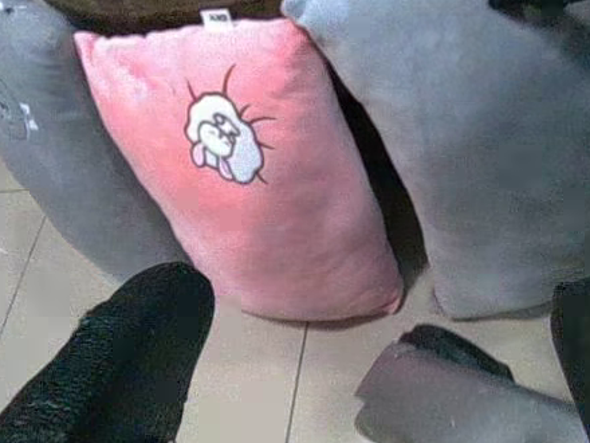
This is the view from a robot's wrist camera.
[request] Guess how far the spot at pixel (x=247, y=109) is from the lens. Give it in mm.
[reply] 442 mm
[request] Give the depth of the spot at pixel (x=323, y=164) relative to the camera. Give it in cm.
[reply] 47.4 cm
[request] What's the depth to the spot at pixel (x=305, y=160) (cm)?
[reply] 46.7 cm
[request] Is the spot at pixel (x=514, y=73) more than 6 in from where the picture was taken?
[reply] yes
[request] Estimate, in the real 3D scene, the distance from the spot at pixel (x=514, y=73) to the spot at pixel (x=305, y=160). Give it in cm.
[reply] 18.0 cm
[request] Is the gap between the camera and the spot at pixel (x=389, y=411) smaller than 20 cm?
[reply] no
